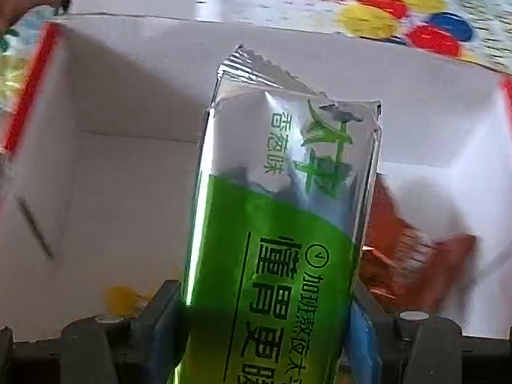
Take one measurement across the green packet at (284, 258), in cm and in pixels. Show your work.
Actual size ≈ 3.7 cm
Edges: (189, 241), (354, 272)
Apparent size = √((354 - 189)² + (272 - 241)²) = 168 px
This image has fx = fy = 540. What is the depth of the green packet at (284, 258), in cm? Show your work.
Distance = focal length × actual size / apparent size = 540 × 3.7 / 168 = 11.9 cm
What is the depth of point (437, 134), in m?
0.342
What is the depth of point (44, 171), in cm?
28.0
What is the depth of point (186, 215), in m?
0.332
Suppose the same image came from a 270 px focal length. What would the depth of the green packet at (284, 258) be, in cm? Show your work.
Distance = focal length × actual size / apparent size = 270 × 3.7 / 168 = 5.9 cm
